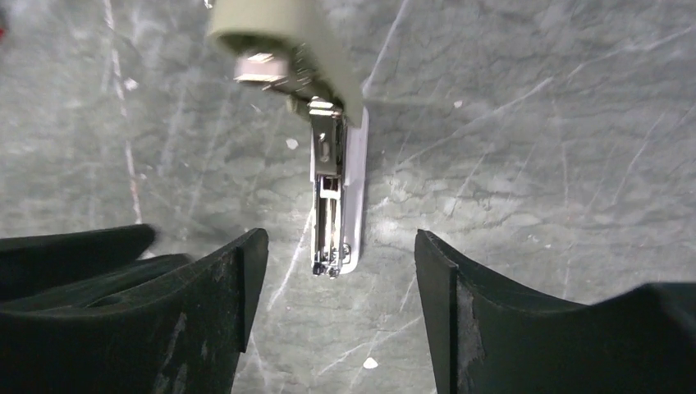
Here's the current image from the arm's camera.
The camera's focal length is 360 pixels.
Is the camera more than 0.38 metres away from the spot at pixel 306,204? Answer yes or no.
no
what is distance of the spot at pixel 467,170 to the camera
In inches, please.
7.9 inches
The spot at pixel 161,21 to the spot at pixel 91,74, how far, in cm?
6.4 centimetres
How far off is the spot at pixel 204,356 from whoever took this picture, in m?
0.089 metres
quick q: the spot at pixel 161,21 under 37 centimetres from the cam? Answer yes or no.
yes
